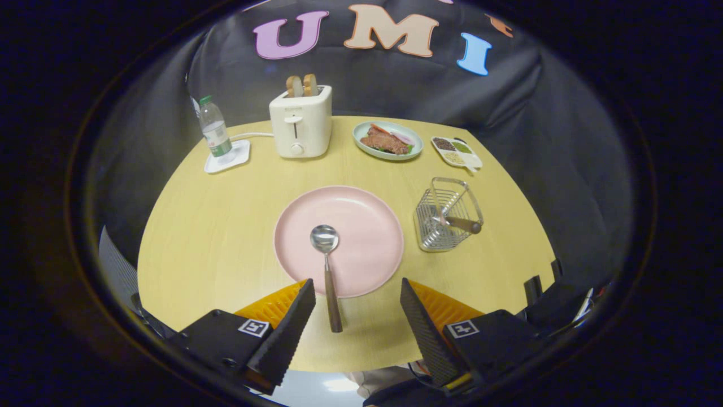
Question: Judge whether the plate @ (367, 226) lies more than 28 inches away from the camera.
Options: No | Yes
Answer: No

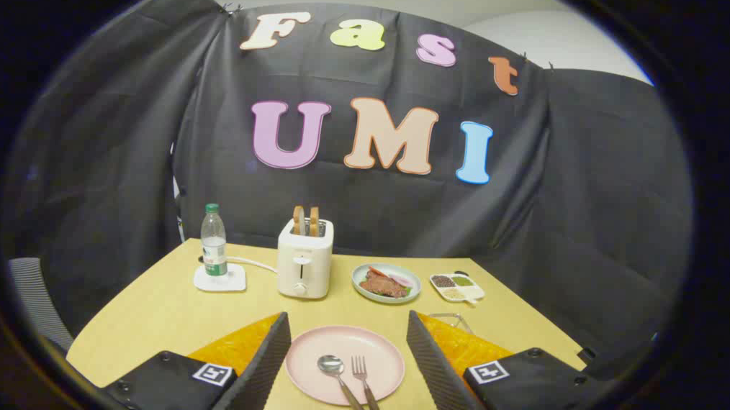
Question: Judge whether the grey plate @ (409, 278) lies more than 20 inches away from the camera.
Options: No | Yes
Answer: Yes

